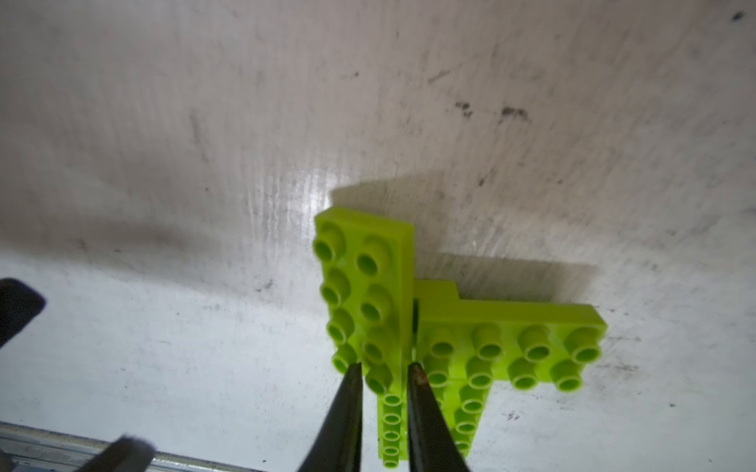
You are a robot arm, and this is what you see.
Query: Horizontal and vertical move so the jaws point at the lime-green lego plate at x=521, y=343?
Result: right 4.6 centimetres / up 1.5 centimetres
